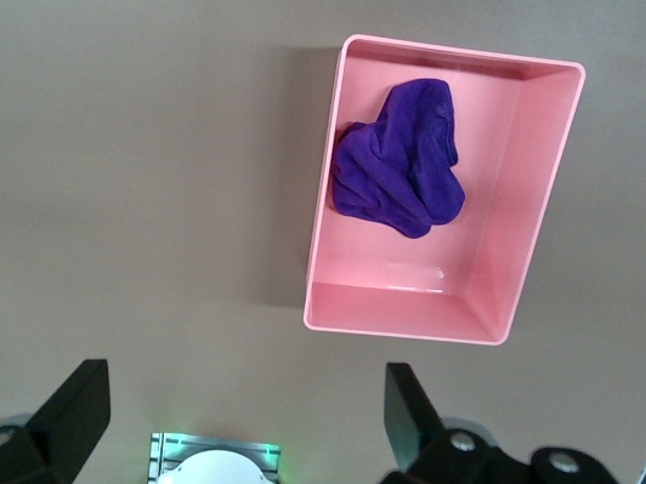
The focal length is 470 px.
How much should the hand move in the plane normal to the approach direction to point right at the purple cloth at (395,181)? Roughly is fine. right by 0.14 m / up by 0.04 m
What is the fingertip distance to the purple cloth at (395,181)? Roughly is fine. approx. 0.41 m
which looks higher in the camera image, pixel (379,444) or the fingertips the fingertips
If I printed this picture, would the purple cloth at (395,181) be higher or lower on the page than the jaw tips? higher
